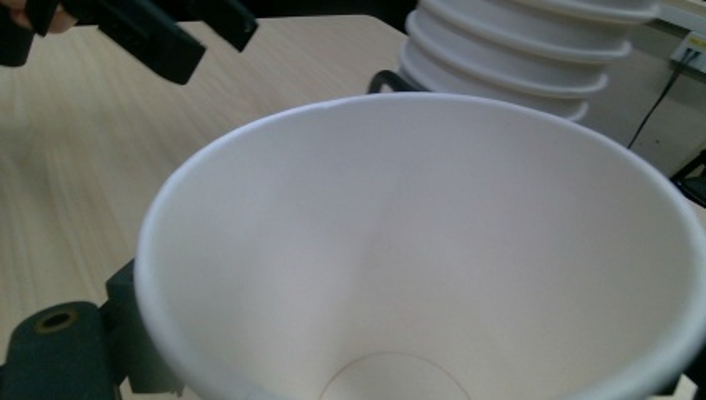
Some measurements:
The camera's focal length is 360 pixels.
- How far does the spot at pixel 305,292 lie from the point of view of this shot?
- 10.5 cm
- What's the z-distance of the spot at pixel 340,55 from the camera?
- 49.1 cm
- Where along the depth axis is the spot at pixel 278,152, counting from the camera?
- 9.4 cm
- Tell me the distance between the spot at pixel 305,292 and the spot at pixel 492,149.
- 6.5 cm
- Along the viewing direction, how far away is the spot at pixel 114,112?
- 31.0 cm
